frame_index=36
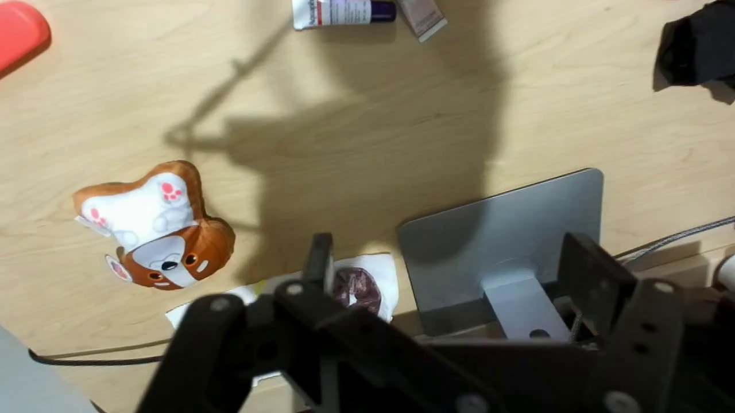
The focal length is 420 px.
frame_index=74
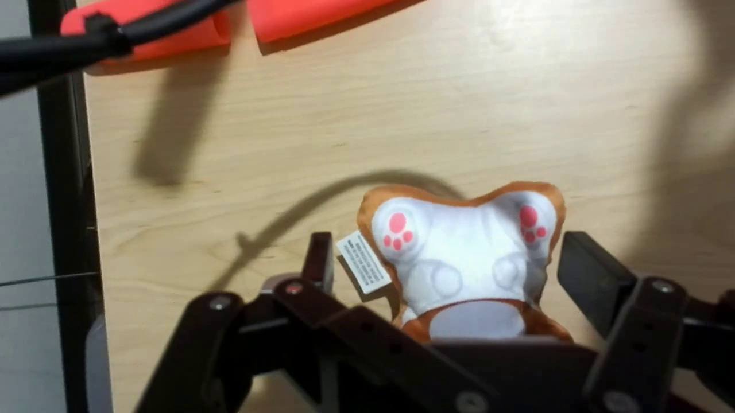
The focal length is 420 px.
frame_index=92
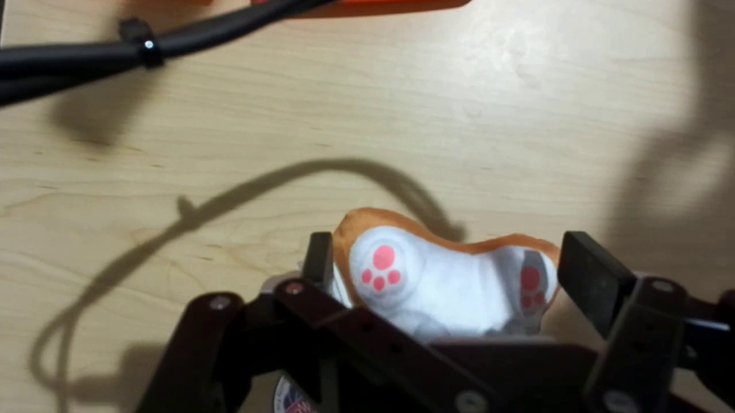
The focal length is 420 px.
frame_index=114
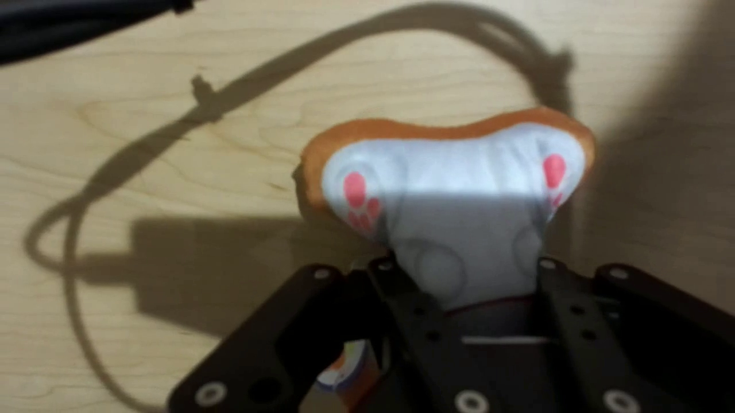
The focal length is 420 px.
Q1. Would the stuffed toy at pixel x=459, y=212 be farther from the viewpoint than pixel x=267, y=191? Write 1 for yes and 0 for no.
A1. 0

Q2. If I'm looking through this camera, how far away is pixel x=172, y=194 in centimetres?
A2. ~18.4 cm

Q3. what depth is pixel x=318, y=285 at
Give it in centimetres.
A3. ~11.5 cm

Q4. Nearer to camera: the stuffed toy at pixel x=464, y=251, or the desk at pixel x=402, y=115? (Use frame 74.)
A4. The stuffed toy

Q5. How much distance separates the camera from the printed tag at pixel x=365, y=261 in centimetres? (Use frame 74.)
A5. ~23.6 cm

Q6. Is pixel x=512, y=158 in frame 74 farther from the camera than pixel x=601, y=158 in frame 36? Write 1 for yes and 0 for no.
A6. 0

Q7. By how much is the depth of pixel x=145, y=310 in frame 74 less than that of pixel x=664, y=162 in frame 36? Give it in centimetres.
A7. 19.7 cm

